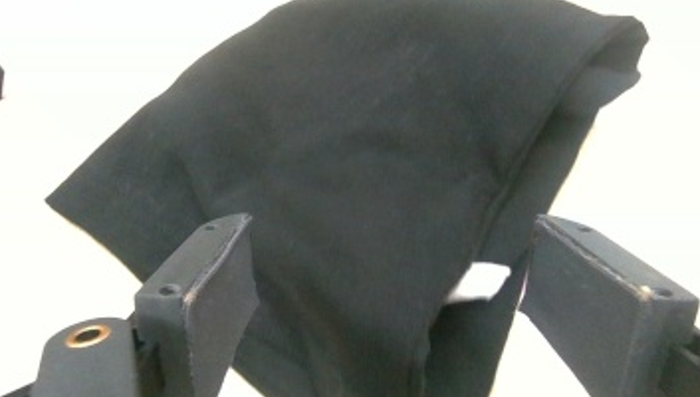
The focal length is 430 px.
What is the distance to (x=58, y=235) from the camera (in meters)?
0.189

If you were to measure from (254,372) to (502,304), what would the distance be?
0.261 ft

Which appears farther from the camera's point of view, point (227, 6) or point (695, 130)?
point (227, 6)

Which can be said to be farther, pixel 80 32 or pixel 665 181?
pixel 80 32

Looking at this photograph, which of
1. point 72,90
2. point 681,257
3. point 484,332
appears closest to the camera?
point 484,332

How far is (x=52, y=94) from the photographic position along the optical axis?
24.9cm

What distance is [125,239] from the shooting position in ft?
0.568

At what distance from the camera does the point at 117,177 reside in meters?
0.182

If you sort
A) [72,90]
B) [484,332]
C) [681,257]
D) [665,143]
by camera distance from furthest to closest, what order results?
[72,90], [665,143], [681,257], [484,332]

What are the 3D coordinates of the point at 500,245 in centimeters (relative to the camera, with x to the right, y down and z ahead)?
(4.6, 1.4, 13.2)

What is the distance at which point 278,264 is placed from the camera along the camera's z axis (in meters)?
0.135

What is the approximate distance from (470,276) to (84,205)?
16.2 cm

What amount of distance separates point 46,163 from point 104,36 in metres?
0.103

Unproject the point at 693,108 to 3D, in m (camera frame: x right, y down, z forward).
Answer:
(0.145, -0.038, 0.182)

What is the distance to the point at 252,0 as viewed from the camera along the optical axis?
0.274m

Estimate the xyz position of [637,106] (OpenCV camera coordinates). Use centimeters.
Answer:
(12.4, -4.0, 18.7)

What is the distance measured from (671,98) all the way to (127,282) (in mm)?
241

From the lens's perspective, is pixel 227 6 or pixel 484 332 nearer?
pixel 484 332

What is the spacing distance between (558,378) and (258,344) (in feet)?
0.305

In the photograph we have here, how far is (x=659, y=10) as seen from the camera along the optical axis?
21.9cm

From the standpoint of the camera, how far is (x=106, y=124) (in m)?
0.227

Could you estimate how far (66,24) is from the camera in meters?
0.290

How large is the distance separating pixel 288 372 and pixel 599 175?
0.455 ft
